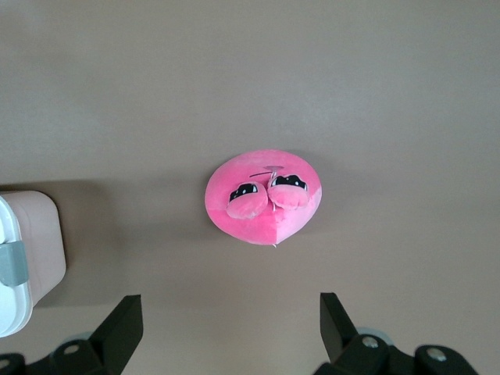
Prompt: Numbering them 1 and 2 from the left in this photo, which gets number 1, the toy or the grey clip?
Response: The grey clip

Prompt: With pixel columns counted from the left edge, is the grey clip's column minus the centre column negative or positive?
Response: Negative

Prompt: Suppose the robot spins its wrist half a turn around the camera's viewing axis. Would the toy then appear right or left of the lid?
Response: Left

